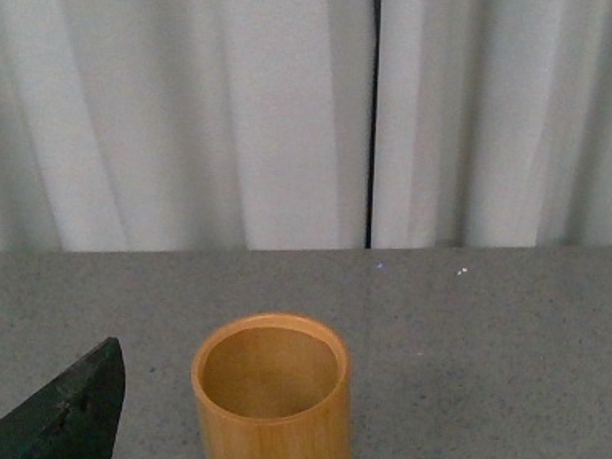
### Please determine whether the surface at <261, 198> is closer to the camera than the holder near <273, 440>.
No

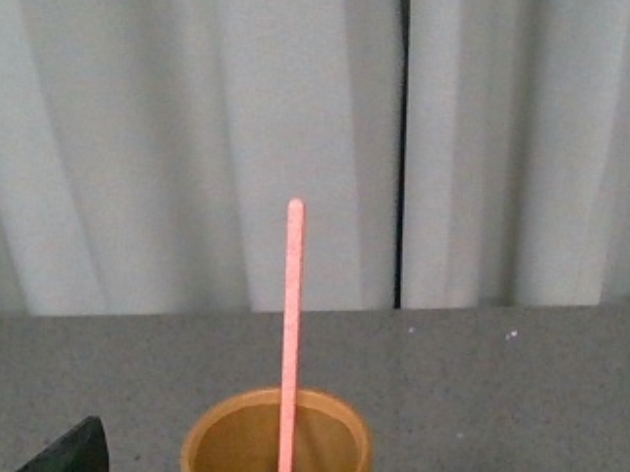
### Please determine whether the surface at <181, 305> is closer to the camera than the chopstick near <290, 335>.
No

